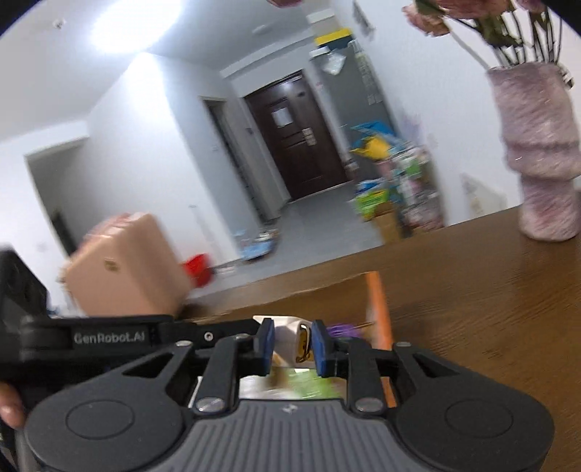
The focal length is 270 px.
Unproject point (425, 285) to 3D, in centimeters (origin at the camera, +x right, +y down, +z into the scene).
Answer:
(16.5, 2.8, 30.4)

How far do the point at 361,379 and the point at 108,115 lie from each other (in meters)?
3.536

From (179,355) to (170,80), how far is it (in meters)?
3.228

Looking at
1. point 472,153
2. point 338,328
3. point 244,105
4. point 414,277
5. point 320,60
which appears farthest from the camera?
point 244,105

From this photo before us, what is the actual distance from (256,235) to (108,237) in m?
2.944

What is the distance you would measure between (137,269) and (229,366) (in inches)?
17.39

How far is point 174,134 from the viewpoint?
2.294 metres

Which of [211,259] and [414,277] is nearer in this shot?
[414,277]

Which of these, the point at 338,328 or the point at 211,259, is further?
the point at 211,259

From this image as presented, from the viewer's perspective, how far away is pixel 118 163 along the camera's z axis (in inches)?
99.43

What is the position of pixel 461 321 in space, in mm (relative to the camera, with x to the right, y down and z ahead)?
(171, 59, 229)

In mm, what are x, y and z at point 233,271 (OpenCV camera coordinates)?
(-638, 101, 2888)

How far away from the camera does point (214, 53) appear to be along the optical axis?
2761mm

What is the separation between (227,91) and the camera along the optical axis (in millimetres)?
3607

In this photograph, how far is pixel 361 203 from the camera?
247.2 centimetres

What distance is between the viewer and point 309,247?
8.637 feet

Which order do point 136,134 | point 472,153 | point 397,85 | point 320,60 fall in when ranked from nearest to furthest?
point 472,153 < point 397,85 < point 320,60 < point 136,134

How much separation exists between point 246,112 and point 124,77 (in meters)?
2.316

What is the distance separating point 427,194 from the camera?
163.6 centimetres

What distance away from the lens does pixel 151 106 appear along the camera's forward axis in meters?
2.169

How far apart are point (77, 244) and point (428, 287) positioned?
463.9 centimetres

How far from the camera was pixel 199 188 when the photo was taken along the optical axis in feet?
8.325

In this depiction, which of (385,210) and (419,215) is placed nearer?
(419,215)
